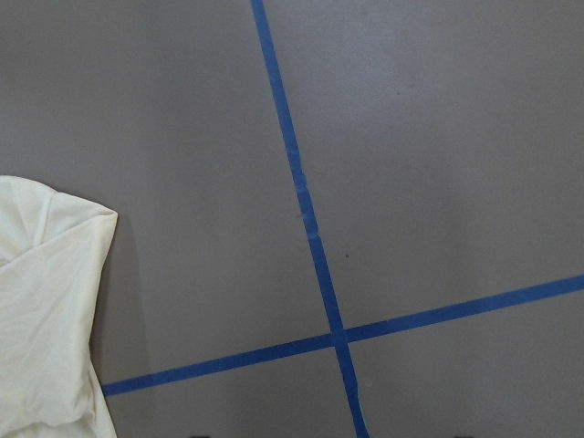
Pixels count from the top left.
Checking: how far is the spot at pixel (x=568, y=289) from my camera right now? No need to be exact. Approximately 29 cm.
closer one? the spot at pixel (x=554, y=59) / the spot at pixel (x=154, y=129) The spot at pixel (x=554, y=59).
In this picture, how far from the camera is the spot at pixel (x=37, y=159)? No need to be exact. Approximately 38 cm.
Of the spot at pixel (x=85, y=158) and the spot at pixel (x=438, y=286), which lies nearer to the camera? The spot at pixel (x=438, y=286).
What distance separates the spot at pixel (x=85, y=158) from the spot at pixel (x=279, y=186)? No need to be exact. Approximately 18 cm.
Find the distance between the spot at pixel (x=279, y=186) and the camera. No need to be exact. Approximately 33 cm.
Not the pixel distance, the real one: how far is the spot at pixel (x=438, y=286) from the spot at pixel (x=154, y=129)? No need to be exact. Approximately 26 cm.
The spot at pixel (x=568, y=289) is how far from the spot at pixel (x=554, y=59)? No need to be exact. Approximately 16 cm.
